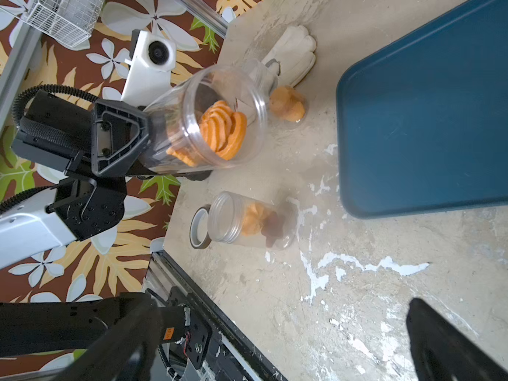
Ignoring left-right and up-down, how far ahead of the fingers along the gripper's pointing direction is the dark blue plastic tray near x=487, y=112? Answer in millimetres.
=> Approximately 190 millimetres.
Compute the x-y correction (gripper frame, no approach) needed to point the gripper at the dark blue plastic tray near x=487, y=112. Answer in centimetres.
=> Right 20.8 centimetres, then up 2.6 centimetres.
